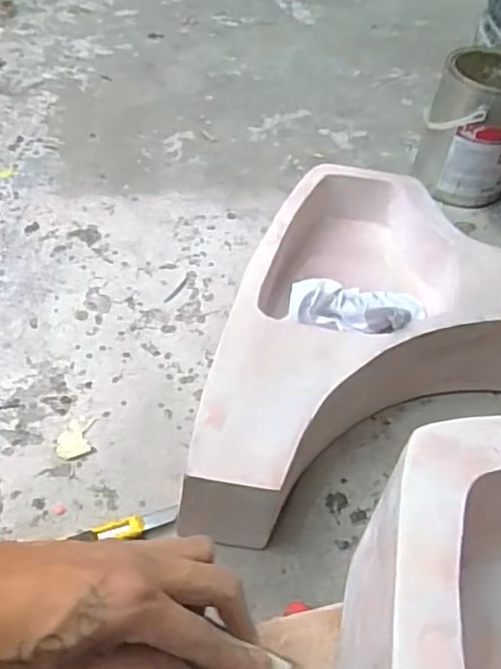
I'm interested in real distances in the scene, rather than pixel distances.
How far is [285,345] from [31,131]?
77.7 cm

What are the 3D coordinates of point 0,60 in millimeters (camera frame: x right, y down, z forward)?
(-538, -588, 1396)

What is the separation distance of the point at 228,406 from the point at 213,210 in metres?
0.528

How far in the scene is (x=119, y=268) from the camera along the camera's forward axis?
3.181 feet

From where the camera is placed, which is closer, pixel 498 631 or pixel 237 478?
pixel 498 631

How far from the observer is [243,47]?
5.081 ft

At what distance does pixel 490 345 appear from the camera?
0.765 m

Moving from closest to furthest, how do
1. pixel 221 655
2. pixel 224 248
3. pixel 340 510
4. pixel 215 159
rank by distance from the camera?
pixel 221 655 → pixel 340 510 → pixel 224 248 → pixel 215 159

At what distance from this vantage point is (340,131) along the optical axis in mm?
1326

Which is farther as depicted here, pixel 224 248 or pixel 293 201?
pixel 224 248

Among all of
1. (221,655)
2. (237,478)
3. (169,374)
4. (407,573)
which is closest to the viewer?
(407,573)

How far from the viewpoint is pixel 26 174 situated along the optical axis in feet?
3.616

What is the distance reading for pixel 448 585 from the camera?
0.260m

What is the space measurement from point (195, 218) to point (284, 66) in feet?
2.078

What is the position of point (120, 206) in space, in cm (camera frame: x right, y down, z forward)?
(-21.6, -21.1, 107.2)

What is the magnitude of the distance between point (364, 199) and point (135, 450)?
52.8 cm

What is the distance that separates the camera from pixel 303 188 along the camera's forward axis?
0.914 meters

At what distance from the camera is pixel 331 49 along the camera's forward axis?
1621 mm

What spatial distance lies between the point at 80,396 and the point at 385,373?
0.375 meters

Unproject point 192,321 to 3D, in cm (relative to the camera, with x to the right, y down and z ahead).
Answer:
(-8.2, -1.8, 91.0)

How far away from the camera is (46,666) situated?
0.272m

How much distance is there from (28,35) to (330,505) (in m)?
1.316

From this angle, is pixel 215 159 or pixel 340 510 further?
pixel 215 159
